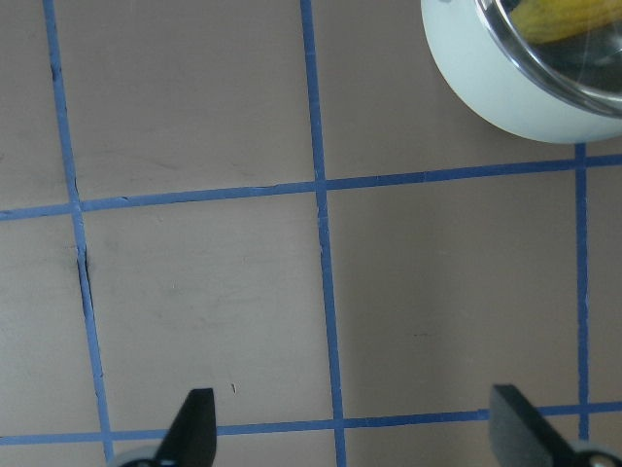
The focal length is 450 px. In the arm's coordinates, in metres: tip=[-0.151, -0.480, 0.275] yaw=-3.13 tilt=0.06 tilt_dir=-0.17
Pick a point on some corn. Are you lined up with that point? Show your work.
Corn: pixel (542, 21)
Going straight down, the gripper lands at: (342, 267)
Error right in the picture: about 0.147 m
Error up in the picture: about 0.196 m
Picture right, in the arm's axes = (cos(yaw), sin(yaw)) = (cos(-3.13), sin(-3.13)) = (-1.000, -0.012)
Picture up, in the arm's axes = (-sin(yaw), cos(yaw)) = (0.012, -1.000)
Move = error right * picture right + error up * picture up = 0.147 * (-1.000, -0.012) + 0.196 * (0.012, -1.000) = (-0.145, -0.198) m
Goal = tip + move = (-0.151, -0.480) + (-0.145, -0.198) = (-0.296, -0.678) m
Length of the move = sqrt((-0.145)^2 + (-0.198)^2) = 0.245 m
Lined up (within 0.02 m)? 0.245 >= 0.02, so no
